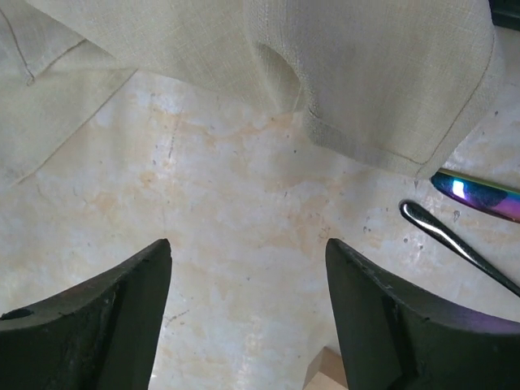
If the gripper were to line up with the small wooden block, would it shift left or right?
right
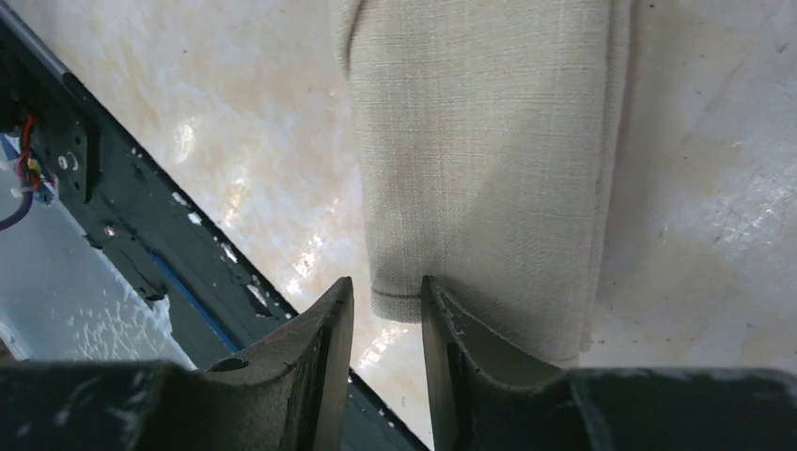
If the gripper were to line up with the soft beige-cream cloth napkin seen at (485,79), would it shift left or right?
right
